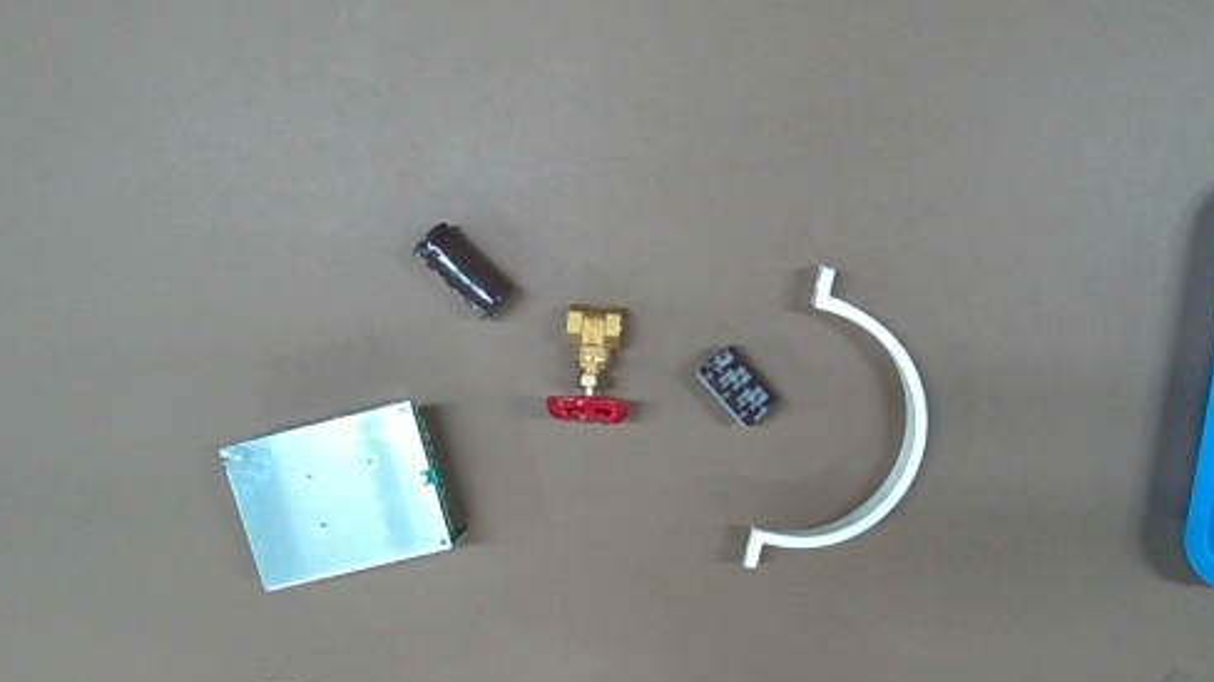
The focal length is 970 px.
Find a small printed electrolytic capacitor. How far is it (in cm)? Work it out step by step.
Position in the image: (441, 250)
Endpoints: (427, 233), (501, 307)
Span in the image = √((501 − 427)² + (307 − 233)²) = 105 px
Real span ≈ 6.5 cm
Depth = focal length × real span / span in the image = 970 × 6.5 / 105 = 60.0 cm
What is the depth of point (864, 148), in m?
0.60
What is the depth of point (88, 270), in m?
0.64
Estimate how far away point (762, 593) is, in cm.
65.0
